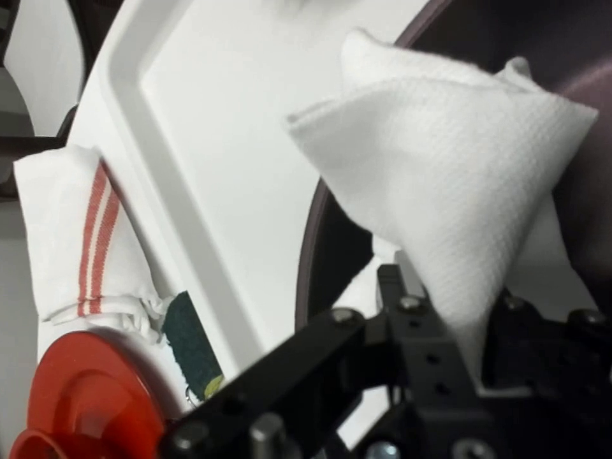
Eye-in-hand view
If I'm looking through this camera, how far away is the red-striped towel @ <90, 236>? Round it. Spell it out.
Thirty-eight centimetres.

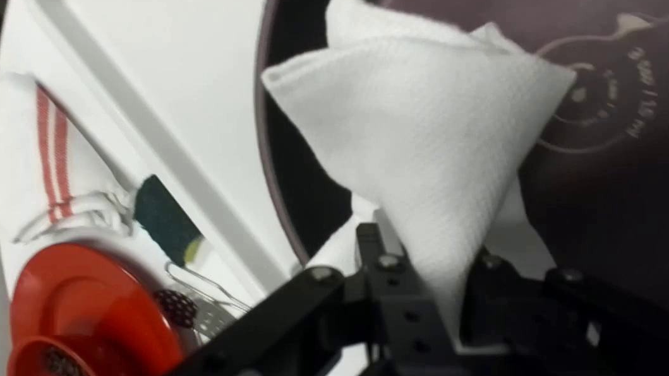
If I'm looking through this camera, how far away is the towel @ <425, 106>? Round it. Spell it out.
Thirteen centimetres.

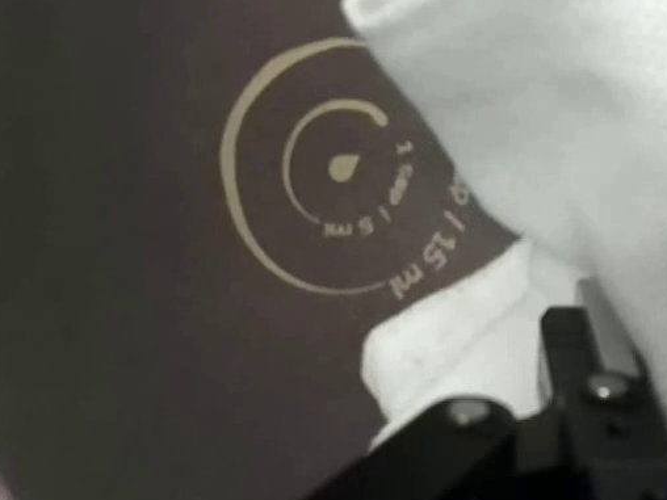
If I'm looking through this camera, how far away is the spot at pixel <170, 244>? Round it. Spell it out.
Twenty-three centimetres.

